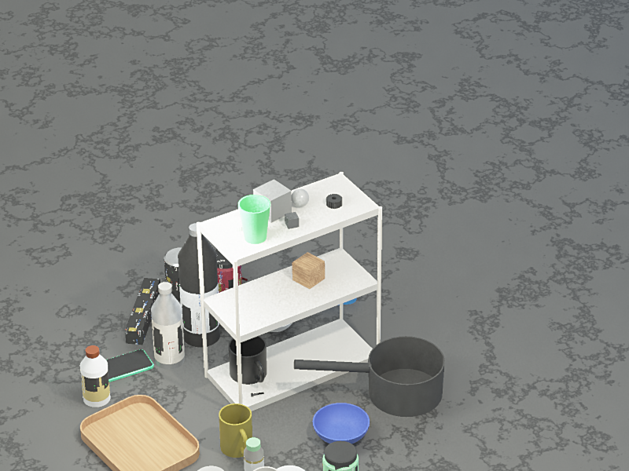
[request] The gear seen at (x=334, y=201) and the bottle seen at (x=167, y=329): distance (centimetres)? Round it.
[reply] approximately 50 centimetres
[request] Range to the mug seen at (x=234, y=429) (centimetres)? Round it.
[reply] approximately 433 centimetres
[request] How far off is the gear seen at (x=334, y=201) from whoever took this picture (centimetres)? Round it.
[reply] approximately 438 centimetres
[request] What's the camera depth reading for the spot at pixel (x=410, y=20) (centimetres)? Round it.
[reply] approximately 590 centimetres
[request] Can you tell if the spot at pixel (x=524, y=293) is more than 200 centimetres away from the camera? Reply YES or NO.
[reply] YES
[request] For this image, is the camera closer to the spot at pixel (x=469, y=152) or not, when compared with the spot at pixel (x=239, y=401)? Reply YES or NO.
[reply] NO
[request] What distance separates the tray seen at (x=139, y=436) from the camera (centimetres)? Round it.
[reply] approximately 443 centimetres
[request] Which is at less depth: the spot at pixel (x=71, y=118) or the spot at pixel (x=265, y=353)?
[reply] the spot at pixel (x=265, y=353)
